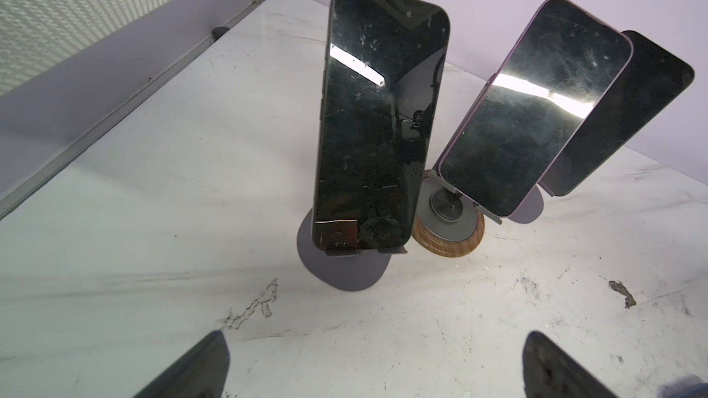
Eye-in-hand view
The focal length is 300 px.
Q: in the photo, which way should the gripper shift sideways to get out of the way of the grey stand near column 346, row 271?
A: right
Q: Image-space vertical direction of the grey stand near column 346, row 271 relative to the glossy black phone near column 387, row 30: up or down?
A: down
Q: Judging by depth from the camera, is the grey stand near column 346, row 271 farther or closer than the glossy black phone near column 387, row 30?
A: farther
